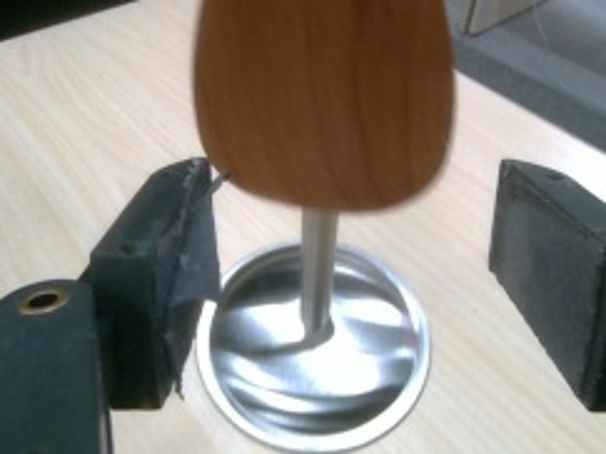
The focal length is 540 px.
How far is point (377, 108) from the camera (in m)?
0.15
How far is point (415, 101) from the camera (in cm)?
15.0
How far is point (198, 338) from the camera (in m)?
0.34
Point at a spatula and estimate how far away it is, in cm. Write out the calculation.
Position in the image: (325, 86)
Endpoints: (195, 96), (452, 96)
Size in pixels = 452 - 195 = 257 px
True size ~ 7.3 cm
Depth = focal length * true size / size in pixels = 540 * 7.3 / 257 = 15.3 cm
